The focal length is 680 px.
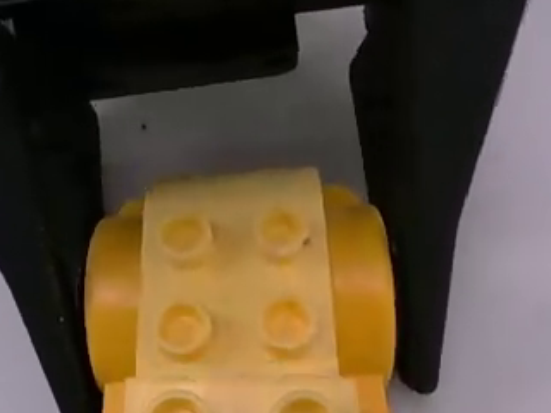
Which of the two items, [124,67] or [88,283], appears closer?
[88,283]

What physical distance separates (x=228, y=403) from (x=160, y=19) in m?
0.069

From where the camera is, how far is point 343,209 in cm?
12.0

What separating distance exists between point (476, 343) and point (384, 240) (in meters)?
0.043

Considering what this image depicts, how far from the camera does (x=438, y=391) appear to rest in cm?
13.9

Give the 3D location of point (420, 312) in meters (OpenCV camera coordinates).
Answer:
(0.026, 0.019, 0.122)

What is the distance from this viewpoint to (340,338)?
108 mm

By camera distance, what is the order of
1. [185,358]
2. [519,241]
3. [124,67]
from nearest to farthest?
[185,358]
[124,67]
[519,241]

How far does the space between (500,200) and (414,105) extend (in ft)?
0.210

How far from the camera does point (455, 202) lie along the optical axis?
0.376 ft

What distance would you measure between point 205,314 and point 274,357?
12 millimetres

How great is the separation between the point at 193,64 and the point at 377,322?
63 millimetres

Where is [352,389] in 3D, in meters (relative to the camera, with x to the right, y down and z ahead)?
(0.011, 0.026, 0.094)

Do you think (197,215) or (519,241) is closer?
(197,215)

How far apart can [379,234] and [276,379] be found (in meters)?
0.033

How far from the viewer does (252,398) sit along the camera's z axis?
92 millimetres

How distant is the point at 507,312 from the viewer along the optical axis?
14.8 cm

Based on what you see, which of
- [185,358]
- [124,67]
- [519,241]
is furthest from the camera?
[519,241]

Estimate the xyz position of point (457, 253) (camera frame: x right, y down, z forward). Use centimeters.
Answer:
(4.1, 1.1, 15.6)

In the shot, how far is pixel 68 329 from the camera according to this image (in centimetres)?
11.6

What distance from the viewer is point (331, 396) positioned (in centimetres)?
9.3

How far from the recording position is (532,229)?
0.158 meters

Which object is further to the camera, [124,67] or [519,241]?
[519,241]
